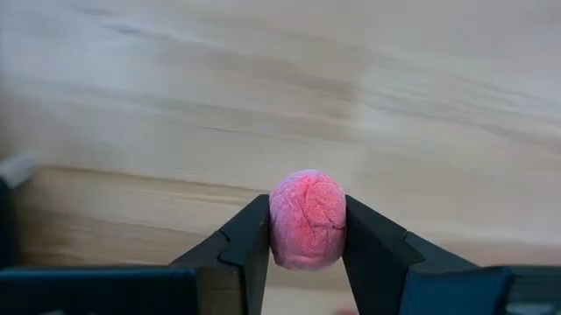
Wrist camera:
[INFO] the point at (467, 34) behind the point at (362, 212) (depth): 5 cm
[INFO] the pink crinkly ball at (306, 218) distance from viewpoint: 9 cm
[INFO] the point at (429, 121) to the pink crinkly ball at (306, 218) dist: 11 cm
